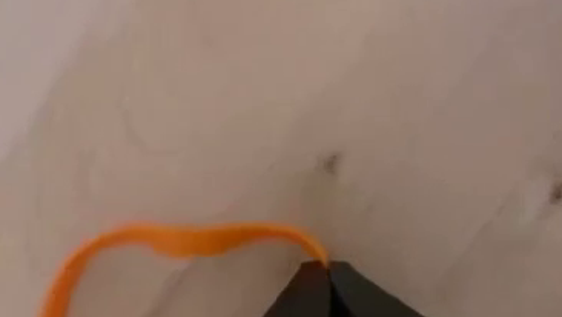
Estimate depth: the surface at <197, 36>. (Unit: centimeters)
about 11.7 cm
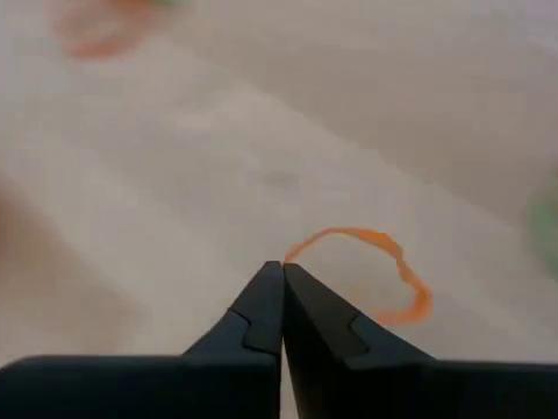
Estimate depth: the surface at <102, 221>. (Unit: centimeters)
about 21.7 cm
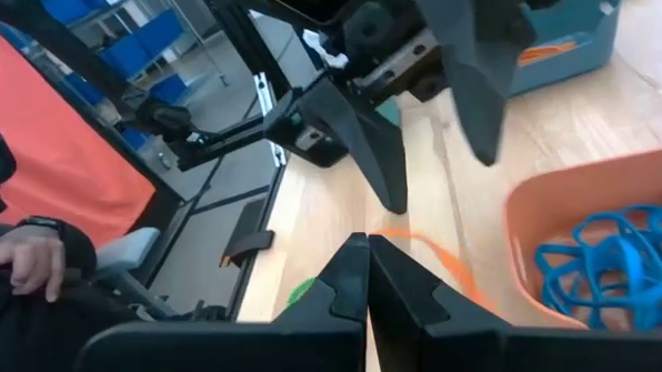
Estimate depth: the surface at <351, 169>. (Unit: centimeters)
about 45.1 cm
